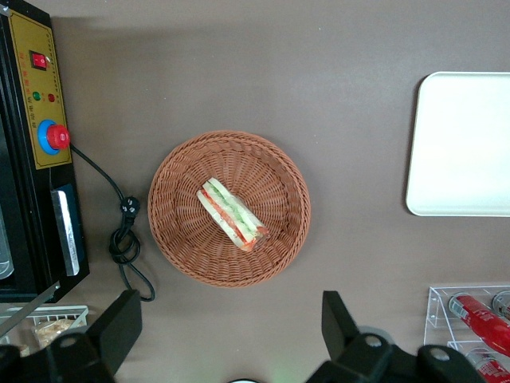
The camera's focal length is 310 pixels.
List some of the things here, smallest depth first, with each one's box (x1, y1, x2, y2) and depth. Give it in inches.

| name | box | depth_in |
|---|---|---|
| black toaster oven | [0, 0, 89, 302] | 19.6 |
| wrapped sandwich | [197, 178, 269, 251] | 19.6 |
| soda can | [449, 293, 510, 357] | 20.9 |
| brown wicker basket | [148, 131, 311, 287] | 22.8 |
| white rectangular tray | [406, 72, 510, 216] | 23.1 |
| black power cord | [70, 144, 155, 302] | 24.9 |
| wrapped bread | [33, 318, 74, 349] | 25.5 |
| clear plastic bin | [424, 285, 510, 369] | 26.3 |

